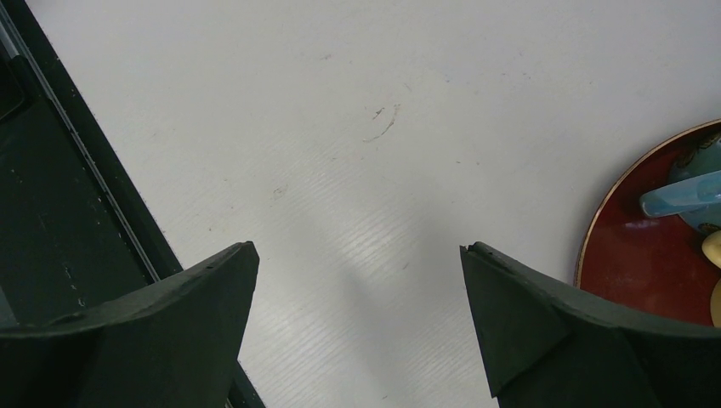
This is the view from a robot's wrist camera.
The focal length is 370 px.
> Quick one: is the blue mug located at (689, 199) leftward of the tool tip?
No
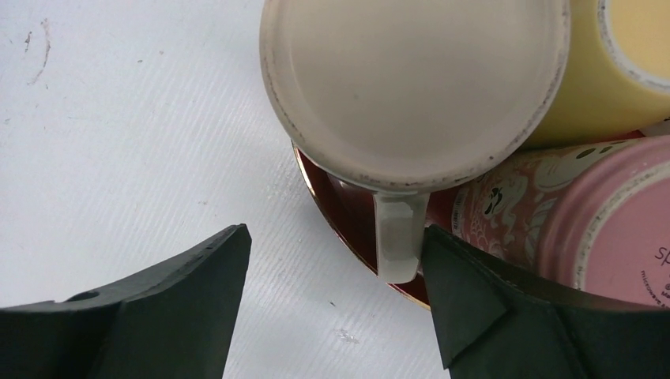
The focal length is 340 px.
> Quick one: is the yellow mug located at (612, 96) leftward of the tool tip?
No
